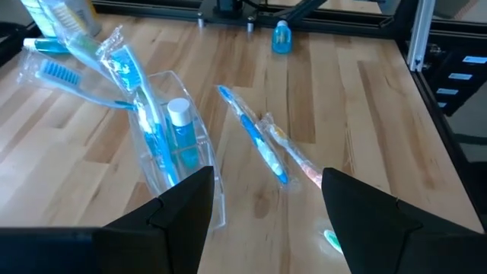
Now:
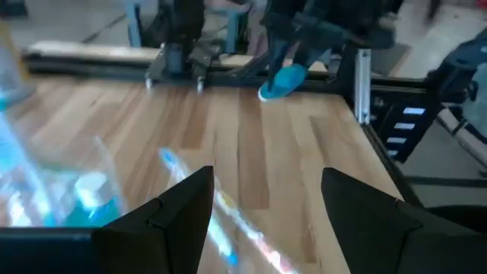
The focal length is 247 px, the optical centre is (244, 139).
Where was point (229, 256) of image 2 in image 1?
[280, 175]
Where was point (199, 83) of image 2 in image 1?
[249, 24]
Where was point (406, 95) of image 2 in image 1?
[469, 42]
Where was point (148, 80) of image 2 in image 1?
[199, 19]
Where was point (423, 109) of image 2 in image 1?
[485, 59]
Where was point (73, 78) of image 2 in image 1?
[131, 15]
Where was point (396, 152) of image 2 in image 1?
[445, 104]
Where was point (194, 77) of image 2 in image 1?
[244, 17]
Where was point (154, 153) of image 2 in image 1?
[211, 88]
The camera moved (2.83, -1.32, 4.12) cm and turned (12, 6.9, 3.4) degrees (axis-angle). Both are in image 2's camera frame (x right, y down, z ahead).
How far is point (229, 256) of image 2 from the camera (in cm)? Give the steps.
In image 1: (280, 175)
Lens distortion: small
With the camera's turn undone = (280, 175) rotated by (-12, -6.9, -3.4) degrees = (255, 228)
Shift in y = 228 - 256 = -28 px
Pixels from centre = 228 - 139 = 89 px
Depth = (focal length × move down - pixels from centre × move ahead) / shift = (247 × (-1.32) - 89 × 4.12) / (-28) = (-326.04 - 366.68) / (-28) = -692.72 / (-28) = 24.7 cm
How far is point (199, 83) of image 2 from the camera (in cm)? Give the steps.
In image 1: (249, 24)
Lens distortion: small
With the camera's turn undone = (249, 24) rotated by (-12, -6.9, -3.4) degrees = (215, 82)
Shift in x = 215 - 199 = 16 px
Pixels from centre = 215 - 244 = -29 px
Depth = (focal length × move right - pixels from centre × move ahead) / shift = (247 × 2.83 - (-29) × 4.12) / 16 = (699.01 - (-119.48)) / 16 = 818.49 / 16 = 51.2 cm
